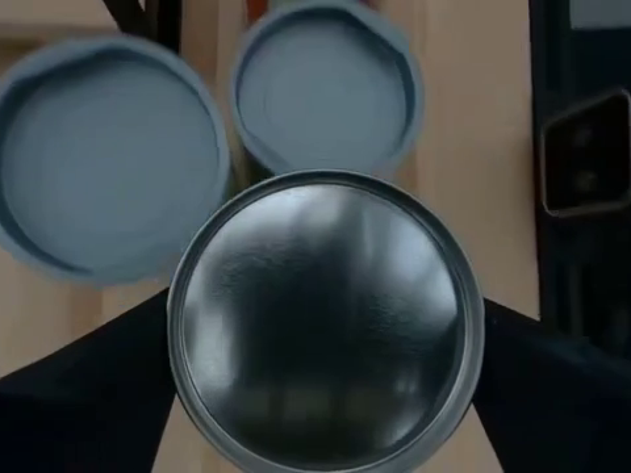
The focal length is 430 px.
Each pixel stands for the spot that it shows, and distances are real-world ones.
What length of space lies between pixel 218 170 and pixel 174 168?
1.2 cm

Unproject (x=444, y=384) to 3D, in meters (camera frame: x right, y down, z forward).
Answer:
(0.027, 0.031, 0.091)

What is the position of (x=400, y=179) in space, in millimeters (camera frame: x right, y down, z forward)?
(38, -26, 198)

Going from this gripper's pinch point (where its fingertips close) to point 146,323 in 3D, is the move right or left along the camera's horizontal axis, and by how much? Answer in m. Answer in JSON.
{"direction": "left", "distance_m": 0.036}

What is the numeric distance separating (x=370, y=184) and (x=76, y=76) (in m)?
0.08

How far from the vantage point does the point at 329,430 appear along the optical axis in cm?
8.9

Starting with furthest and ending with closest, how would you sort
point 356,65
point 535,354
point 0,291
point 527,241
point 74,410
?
point 527,241
point 0,291
point 356,65
point 535,354
point 74,410

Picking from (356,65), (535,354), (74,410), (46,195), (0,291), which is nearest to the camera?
(74,410)

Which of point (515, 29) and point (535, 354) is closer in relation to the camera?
point (535, 354)

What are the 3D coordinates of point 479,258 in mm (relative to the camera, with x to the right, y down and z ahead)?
(75, 10, 200)

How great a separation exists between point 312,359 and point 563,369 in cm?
4.7

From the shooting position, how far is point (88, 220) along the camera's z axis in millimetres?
107

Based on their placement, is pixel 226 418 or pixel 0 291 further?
pixel 0 291

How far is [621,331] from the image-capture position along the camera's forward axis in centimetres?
19.7

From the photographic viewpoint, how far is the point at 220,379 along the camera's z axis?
0.296ft

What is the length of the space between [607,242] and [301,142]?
149 mm

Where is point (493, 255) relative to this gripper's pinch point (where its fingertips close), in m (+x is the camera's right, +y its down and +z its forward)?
(0.079, -0.011, 0.091)

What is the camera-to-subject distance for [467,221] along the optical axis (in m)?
0.20

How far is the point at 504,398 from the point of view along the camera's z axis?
86 millimetres

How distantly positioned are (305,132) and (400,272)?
63 mm

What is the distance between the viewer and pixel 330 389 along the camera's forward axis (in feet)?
0.30

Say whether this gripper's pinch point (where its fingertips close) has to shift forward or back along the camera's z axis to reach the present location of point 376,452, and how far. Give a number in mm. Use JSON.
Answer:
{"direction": "back", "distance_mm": 21}

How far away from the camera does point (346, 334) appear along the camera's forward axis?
0.308ft

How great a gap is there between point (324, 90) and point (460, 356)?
0.09 metres

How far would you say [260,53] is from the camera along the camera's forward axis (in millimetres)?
139

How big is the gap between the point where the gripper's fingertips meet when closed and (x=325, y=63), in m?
0.08

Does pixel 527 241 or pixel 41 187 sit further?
pixel 527 241
